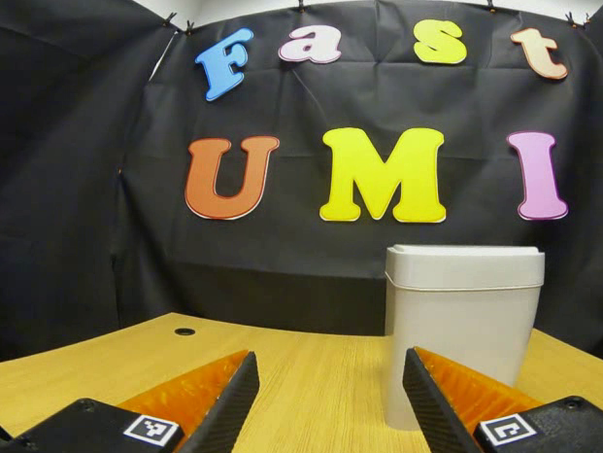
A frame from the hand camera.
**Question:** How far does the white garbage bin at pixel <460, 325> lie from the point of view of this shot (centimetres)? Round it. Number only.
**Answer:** 27

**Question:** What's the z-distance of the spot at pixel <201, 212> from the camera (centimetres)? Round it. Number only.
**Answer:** 85

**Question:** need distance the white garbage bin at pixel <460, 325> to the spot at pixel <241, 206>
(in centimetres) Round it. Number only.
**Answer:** 68

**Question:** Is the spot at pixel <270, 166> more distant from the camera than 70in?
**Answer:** No.

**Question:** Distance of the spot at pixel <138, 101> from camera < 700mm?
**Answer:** No.

